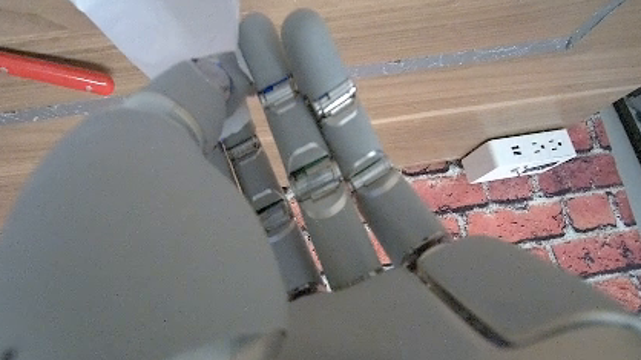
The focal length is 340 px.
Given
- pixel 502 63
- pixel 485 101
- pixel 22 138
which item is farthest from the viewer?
pixel 485 101

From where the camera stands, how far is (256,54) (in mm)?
122

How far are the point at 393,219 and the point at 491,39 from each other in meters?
0.32

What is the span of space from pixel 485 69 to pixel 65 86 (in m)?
0.40

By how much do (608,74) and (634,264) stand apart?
0.40 metres

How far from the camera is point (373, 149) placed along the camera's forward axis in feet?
0.38

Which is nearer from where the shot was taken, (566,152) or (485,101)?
(485,101)

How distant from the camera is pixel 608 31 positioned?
1.336ft

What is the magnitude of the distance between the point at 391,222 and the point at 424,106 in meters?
0.37

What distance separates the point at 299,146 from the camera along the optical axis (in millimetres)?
116

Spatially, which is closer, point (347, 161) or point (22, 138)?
point (347, 161)

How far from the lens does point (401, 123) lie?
47.7 cm

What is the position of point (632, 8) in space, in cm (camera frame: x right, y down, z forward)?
(28.1, -14.2, 38.4)

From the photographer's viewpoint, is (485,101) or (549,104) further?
(549,104)

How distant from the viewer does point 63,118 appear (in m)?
0.28

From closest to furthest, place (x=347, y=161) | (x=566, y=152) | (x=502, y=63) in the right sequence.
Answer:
(x=347, y=161)
(x=502, y=63)
(x=566, y=152)

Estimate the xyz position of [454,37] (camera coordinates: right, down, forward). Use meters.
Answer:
(0.115, -0.115, 0.343)

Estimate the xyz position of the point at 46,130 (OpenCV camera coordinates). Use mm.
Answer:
(-255, -43, 287)

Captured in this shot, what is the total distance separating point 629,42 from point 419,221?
47.1 cm

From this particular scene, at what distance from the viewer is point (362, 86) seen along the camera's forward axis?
1.217 ft

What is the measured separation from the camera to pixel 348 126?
0.382 feet

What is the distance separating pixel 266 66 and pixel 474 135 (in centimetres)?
52.7

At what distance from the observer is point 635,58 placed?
0.48 m
